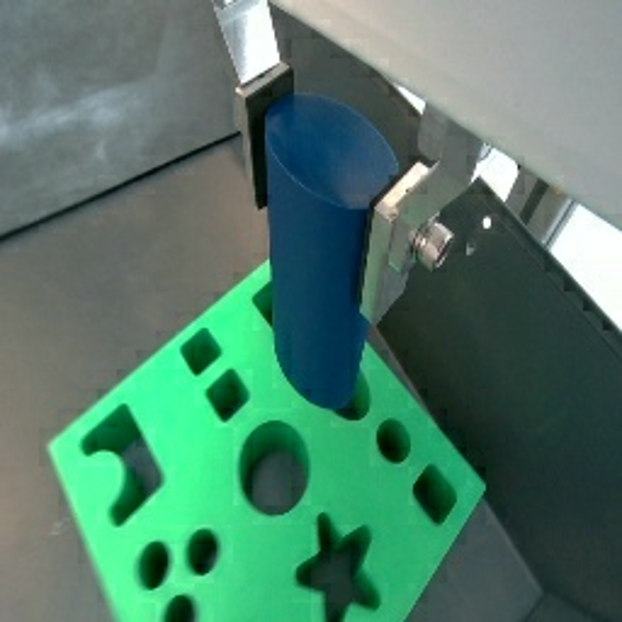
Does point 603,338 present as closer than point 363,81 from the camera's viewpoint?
Yes

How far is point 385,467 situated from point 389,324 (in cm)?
12.4

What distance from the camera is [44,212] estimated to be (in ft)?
1.41

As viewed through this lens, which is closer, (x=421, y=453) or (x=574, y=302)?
(x=574, y=302)

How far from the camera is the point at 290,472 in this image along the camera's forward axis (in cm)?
32.2

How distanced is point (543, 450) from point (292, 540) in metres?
0.19

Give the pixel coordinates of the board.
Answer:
[183, 462]

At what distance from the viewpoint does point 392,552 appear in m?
0.26

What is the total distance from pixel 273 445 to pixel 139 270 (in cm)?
21.3

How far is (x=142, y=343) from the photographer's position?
14.69 inches

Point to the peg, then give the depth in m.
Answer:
(317,268), 0.139 m

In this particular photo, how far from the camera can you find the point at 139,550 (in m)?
0.25

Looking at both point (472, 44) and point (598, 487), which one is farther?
point (598, 487)

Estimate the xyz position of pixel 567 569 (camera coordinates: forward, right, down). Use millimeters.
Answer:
(273, 191, 141)

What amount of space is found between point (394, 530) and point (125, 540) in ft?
0.60

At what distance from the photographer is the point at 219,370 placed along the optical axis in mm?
308

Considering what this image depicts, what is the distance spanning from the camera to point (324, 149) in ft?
0.43

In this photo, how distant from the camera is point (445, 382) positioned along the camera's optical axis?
0.33 metres

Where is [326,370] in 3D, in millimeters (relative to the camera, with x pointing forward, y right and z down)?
(174, 10, 20)
